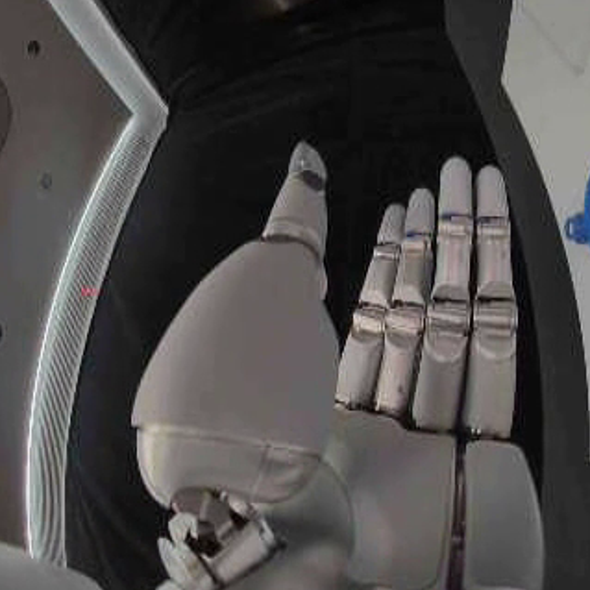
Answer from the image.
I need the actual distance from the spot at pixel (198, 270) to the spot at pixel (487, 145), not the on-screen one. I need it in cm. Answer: About 107.2 cm apart.
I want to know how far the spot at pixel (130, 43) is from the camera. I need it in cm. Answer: Depth: 118.1 cm.
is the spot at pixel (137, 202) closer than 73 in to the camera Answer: yes
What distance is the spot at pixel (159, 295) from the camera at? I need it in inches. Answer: Around 41.2 in.
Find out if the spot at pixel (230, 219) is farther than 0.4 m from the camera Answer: yes
